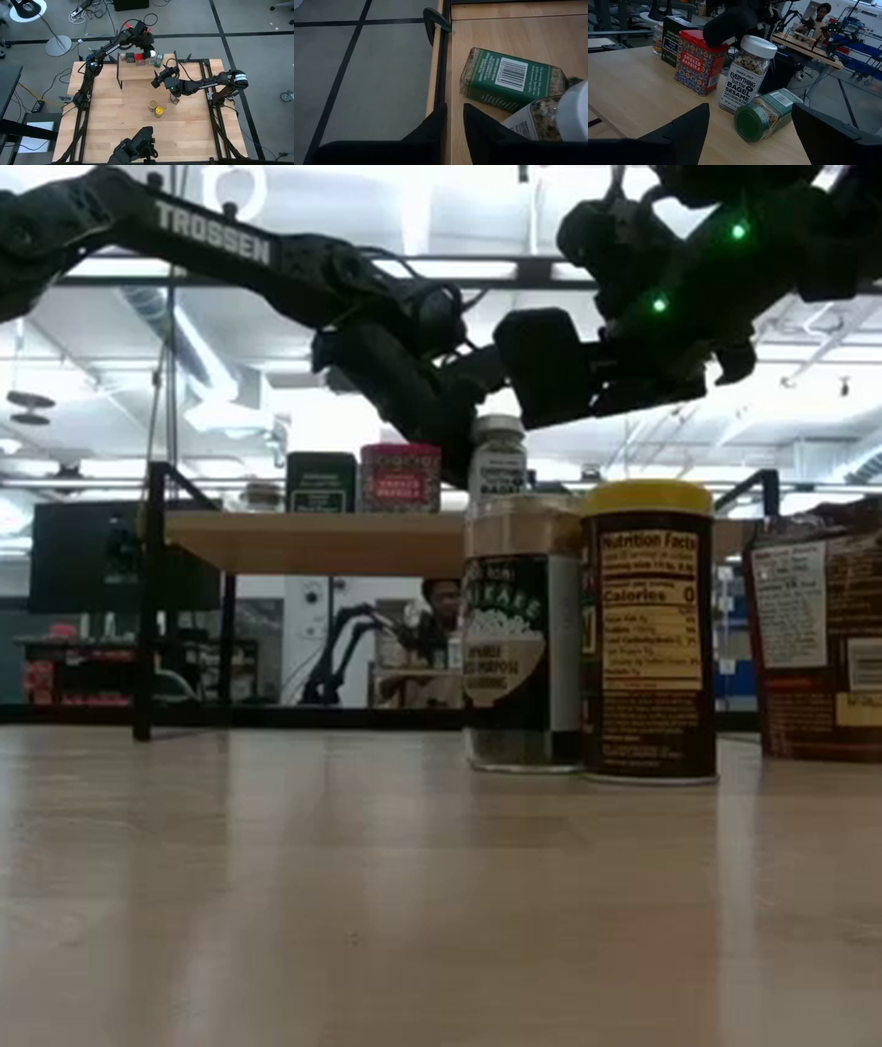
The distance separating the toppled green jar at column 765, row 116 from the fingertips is 71 mm.
